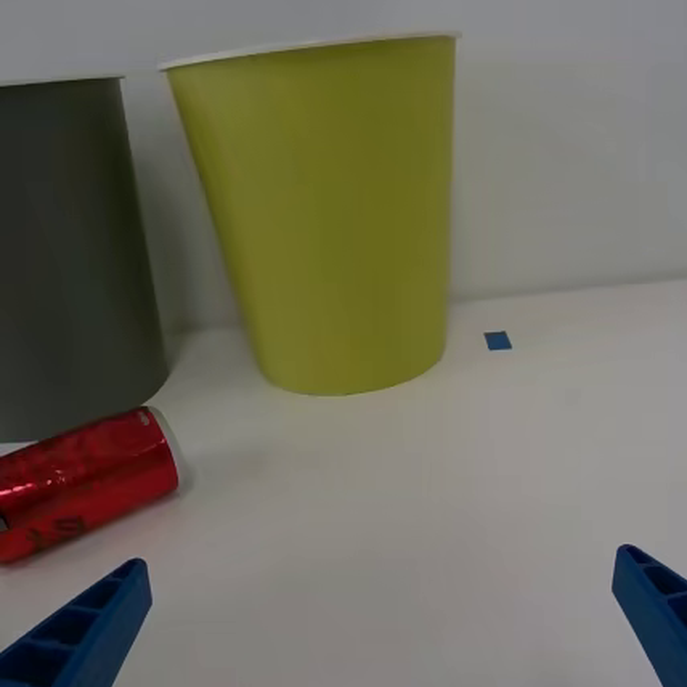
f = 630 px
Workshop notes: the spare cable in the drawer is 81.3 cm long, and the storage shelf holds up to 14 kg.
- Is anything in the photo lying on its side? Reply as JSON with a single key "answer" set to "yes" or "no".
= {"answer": "yes"}
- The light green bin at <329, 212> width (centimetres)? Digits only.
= 16.7
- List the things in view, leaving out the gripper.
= dark gray bin, yellow-green bin, red can, small blue square
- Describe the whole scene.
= A dark gray bin and a yellow-green bin stand side by side on a white surface against a pale wall. A shiny red can lies in front of the gray bin, and a small blue square sits to the right of the yellow-green one. Two blue gripper fingers reach in from the lower corners.
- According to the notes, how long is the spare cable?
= The spare cable is 81.3 cm long.
